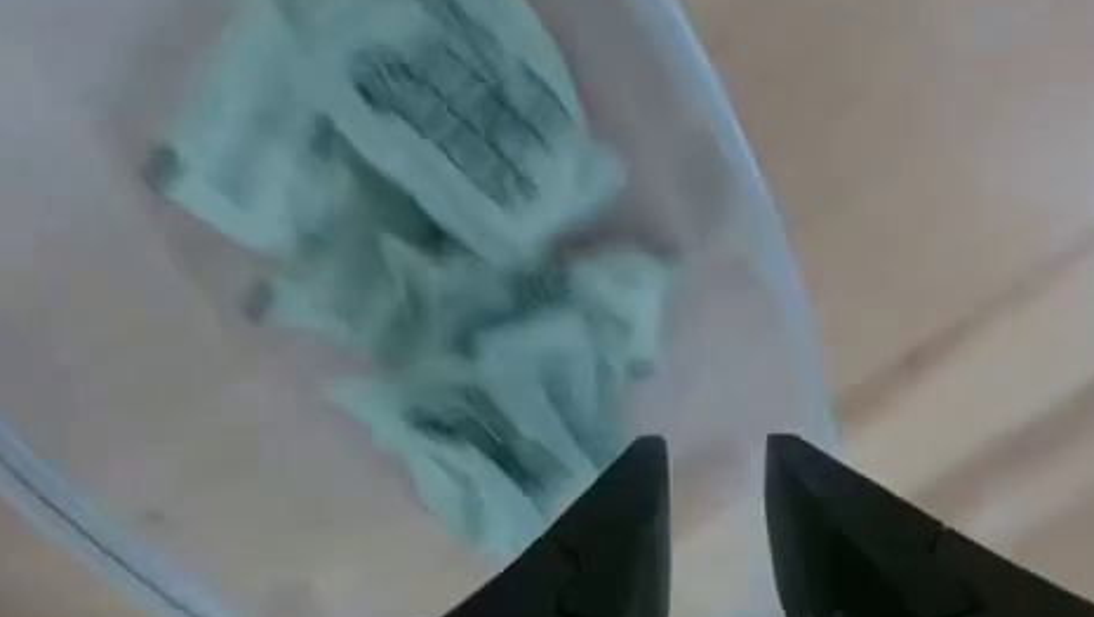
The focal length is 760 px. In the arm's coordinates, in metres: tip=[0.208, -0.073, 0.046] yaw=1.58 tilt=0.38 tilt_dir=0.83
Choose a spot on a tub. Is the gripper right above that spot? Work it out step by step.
Tub: pixel (24, 460)
Going straight down, the gripper lands at: (634, 308)
Gap right in the image ≈ -0.111 m
Gap up in the image ≈ -0.017 m
Image right, in the arm's axes = (cos(yaw), sin(yaw)) = (cos(1.58), sin(1.58)) = (-0.009, 1.000)
Image up, in the arm's axes = (-sin(yaw), cos(yaw)) = (-1.000, -0.009)
Move = gap right × image right + gap up × image up = -0.111 × (-0.009, 1.000) + (-0.017) × (-1.000, -0.009) = (0.018, -0.111) m
Target = tip + move = (0.208, -0.073) + (0.018, -0.111) = (0.226, -0.184) m
Distance to move = √(0.018² + (-0.111)²) = 0.112 m
Lined up (within 0.02 m)? 0.112 ≥ 0.02, so no
